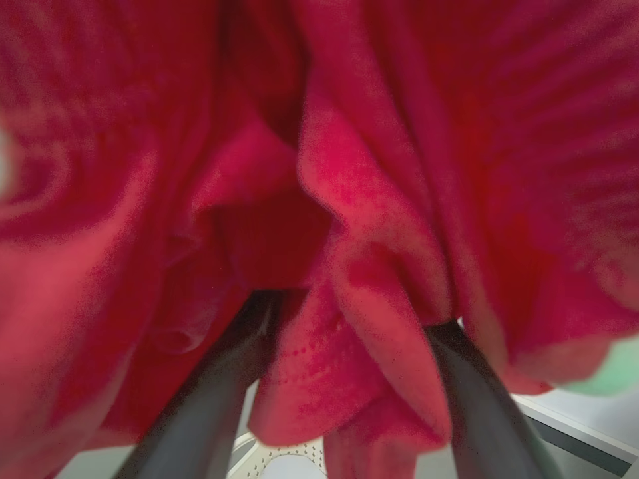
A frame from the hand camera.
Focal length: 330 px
How far into the scene is point column 626, row 457, counting from the camera? Answer: About 43.6cm.
Point column 626, row 457 from point column 616, row 448, distance? Answer: About 2.2cm.
What's the range from the camera to point column 569, row 432? Answer: About 49.2cm.
How far is point column 570, row 454 from me, looking through this camera? Answer: About 49.3cm.
Find the distance between point column 616, row 448 and the camera. Answer: About 44.2cm.
depth of point column 612, row 422 Answer: About 44.6cm.
What's the depth of point column 584, row 461 in this frame? Answer: About 47.7cm.
Measure how far point column 570, row 454 and point column 584, row 461 are from each other. Answer: About 2.3cm.
